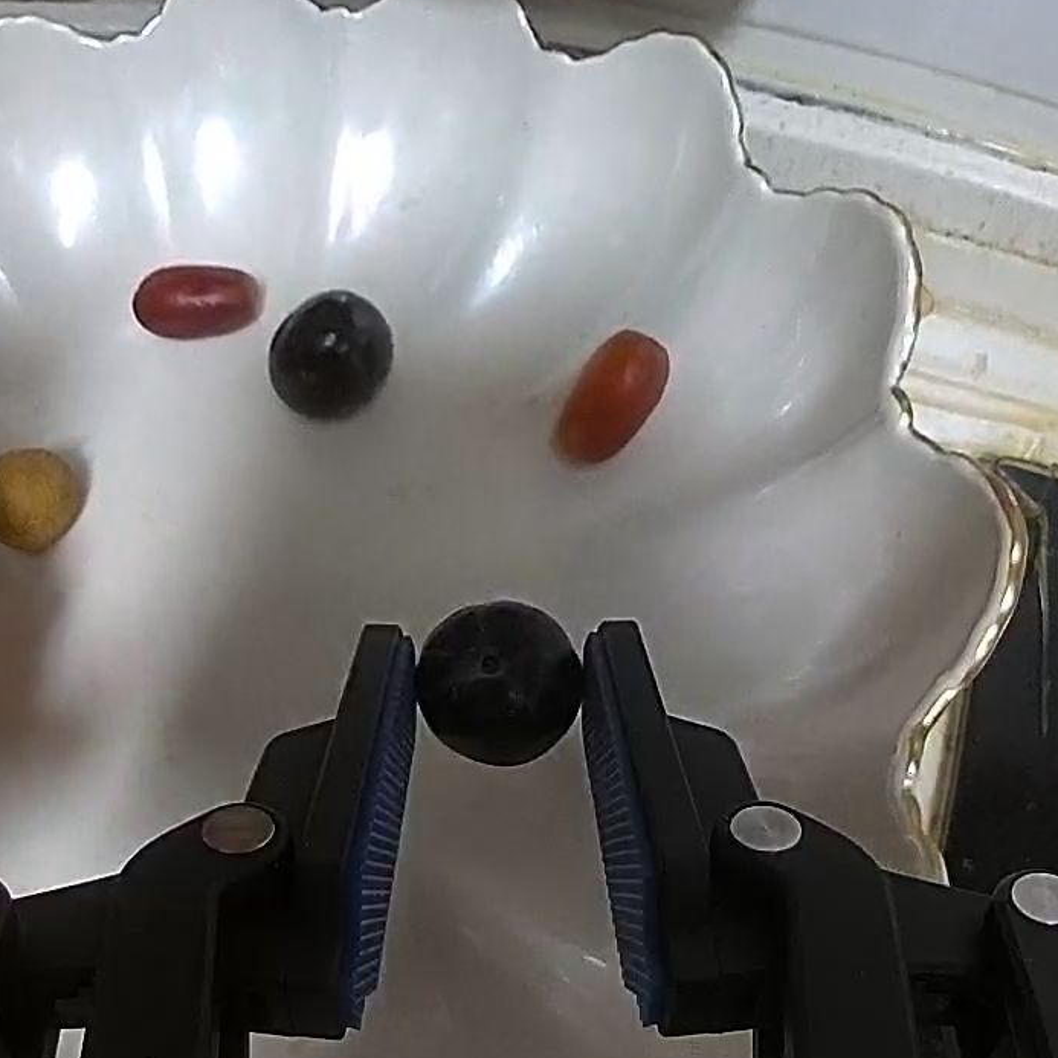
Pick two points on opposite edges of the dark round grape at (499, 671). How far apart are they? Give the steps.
Actual span ~ 2.2 cm
Edges: (499, 600), (499, 767)
Span in the image = 767 - 600 = 167 px
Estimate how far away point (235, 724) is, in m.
0.17
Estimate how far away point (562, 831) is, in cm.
15.4
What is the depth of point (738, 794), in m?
0.08
